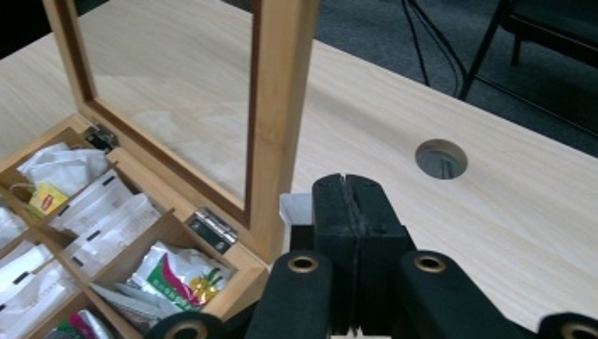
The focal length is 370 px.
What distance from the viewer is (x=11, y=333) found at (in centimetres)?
21.5

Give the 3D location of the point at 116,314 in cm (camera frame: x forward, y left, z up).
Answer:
(22.4, 11.1, -8.8)

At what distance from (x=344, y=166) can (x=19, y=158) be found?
0.900 feet

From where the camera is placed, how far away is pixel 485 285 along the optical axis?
28.1cm

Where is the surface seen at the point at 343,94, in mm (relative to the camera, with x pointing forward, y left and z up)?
(421, -51, 86)

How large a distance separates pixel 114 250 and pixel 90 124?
0.387ft

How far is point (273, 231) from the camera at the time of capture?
0.213 meters

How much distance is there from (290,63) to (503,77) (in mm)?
1386

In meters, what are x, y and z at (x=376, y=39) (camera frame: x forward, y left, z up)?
(1.489, -0.316, 0.523)

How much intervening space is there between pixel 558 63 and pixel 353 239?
158.7cm

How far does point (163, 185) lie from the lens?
27.1 centimetres

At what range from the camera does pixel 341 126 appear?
0.392 meters

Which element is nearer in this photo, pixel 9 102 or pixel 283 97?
pixel 283 97

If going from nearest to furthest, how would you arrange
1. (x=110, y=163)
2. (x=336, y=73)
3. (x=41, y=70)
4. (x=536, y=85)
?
(x=110, y=163) → (x=336, y=73) → (x=41, y=70) → (x=536, y=85)

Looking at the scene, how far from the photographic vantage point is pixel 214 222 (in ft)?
0.818

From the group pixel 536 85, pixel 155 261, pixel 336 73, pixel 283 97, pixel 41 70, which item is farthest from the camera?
pixel 536 85

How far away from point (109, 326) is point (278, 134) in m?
0.157

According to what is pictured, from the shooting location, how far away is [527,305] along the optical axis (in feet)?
0.881

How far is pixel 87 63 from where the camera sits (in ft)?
0.955

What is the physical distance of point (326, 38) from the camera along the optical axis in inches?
59.93

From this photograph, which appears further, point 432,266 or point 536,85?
point 536,85

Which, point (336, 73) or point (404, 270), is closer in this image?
point (404, 270)

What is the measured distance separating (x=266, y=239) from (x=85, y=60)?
0.204 meters
